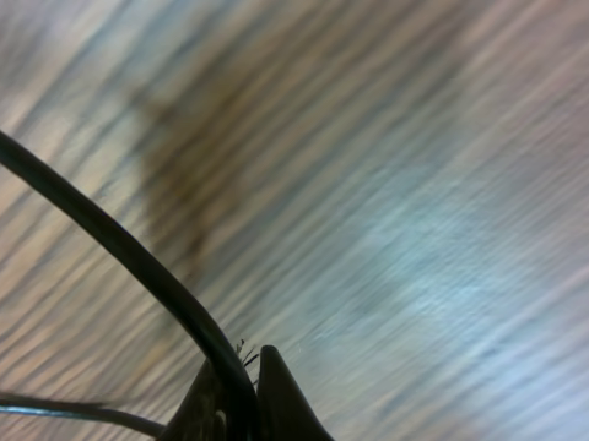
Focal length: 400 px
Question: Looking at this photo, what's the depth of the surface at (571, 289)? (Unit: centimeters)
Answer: 14.6

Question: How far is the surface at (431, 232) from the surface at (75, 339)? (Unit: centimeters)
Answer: 13.0

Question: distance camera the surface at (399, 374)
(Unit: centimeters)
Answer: 15.7

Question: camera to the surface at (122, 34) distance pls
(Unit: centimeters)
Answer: 9.9

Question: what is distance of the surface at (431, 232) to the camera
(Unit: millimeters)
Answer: 132

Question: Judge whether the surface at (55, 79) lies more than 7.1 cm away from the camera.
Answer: Yep.

